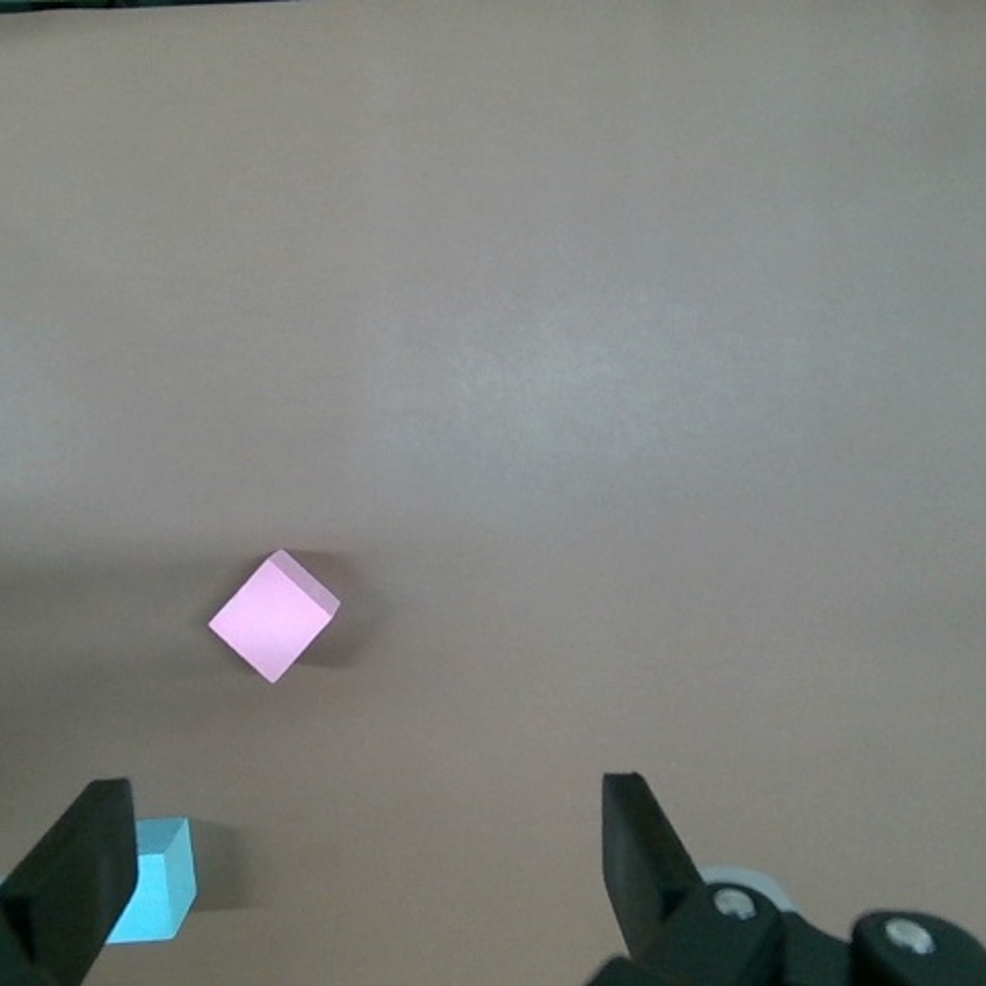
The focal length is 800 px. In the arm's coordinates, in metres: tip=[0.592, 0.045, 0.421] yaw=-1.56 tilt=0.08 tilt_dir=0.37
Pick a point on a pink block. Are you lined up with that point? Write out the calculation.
Pink block: at (284, 607)
Going straight down, the gripper lands at: (421, 554)
Error right in the picture ≈ -0.089 m
Error up in the picture ≈ -0.026 m
Picture right, in the arm's axes = (cos(yaw), sin(yaw)) = (cos(-1.56), sin(-1.56)) = (0.011, -1.000)
Picture up, in the arm's axes = (-sin(yaw), cos(yaw)) = (1.000, 0.011)
Move = error right × picture right + error up × picture up = -0.089 × (0.011, -1.000) + (-0.026) × (1.000, 0.011) = (-0.027, 0.089) m
New position = tip + move = (0.592, 0.045) + (-0.027, 0.089) = (0.565, 0.134) m
Distance to move = √((-0.027)² + 0.089²) = 0.093 m
Lined up (within 0.02 m)? 0.093 ≥ 0.02, so no
